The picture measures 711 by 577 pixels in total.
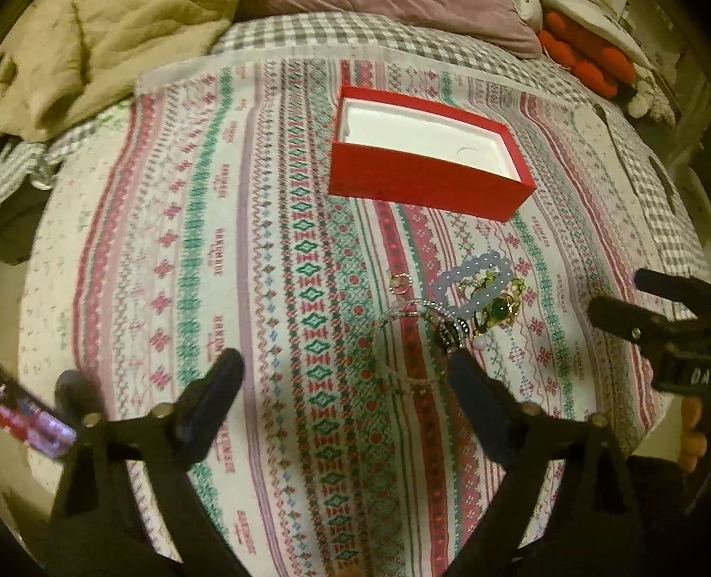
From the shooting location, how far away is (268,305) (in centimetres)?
18.5

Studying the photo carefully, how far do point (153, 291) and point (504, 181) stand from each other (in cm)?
29.6

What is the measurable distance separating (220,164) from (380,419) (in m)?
0.25

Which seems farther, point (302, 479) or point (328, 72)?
point (328, 72)

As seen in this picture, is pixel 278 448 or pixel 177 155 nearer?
pixel 278 448

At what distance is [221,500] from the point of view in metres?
0.13

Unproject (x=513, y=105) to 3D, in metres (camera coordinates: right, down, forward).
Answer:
(0.272, -0.305, 0.339)

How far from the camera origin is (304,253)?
19.8cm

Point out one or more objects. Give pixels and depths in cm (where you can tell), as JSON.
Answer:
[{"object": "green stone", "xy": [496, 307], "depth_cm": 20.2}, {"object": "thin silver bangle", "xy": [414, 346]}]

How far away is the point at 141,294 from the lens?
6.91 inches

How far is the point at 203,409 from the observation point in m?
0.07

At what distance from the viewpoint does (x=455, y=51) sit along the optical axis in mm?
326

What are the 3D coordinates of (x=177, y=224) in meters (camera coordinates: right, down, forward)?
(-0.149, -0.053, 0.196)

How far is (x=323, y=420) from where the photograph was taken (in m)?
0.16

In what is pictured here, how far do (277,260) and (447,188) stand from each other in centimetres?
14.7

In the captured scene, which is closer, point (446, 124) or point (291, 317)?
point (291, 317)

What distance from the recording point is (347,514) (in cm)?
13.9

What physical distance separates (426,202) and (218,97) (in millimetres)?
298
